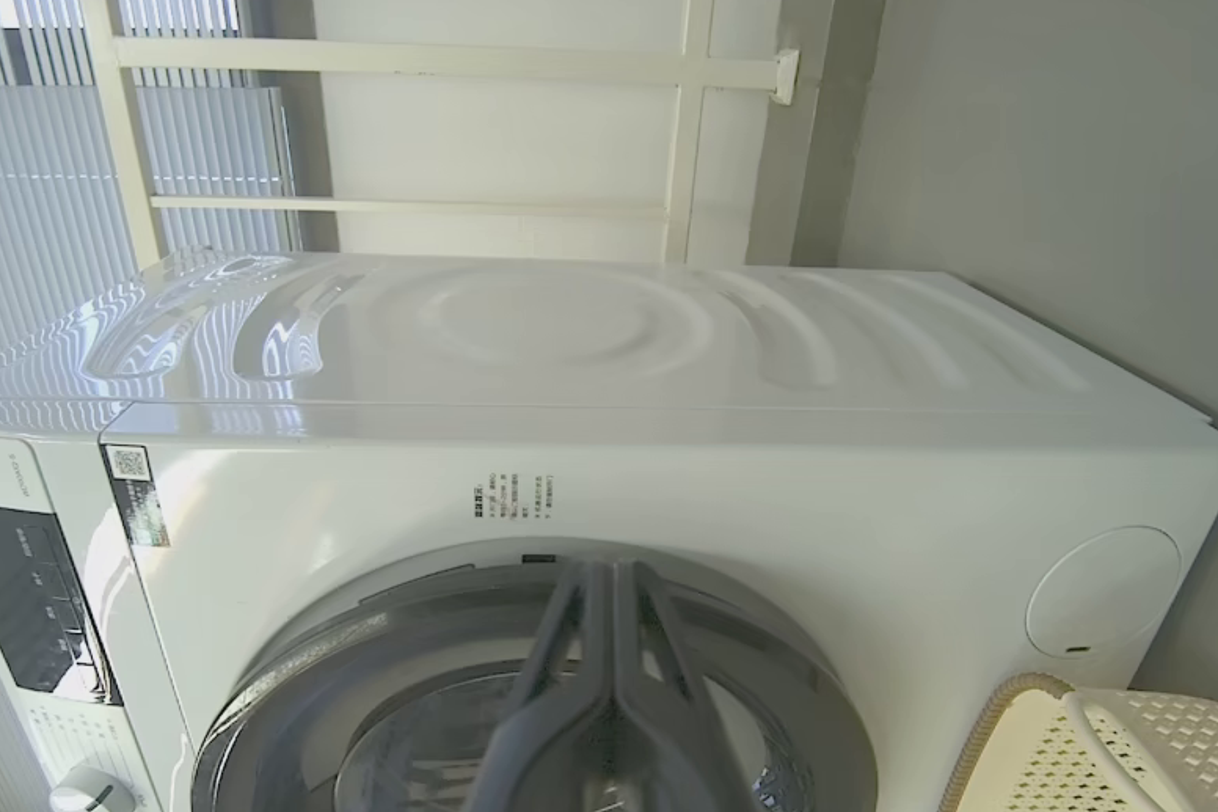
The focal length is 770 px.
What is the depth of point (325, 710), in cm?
46.2
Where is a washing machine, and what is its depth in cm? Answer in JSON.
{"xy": [278, 478], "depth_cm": 41.6}
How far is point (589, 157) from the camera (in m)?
1.175
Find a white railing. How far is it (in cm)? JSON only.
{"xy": [683, 69], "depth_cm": 106.3}
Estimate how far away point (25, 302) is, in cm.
132.1
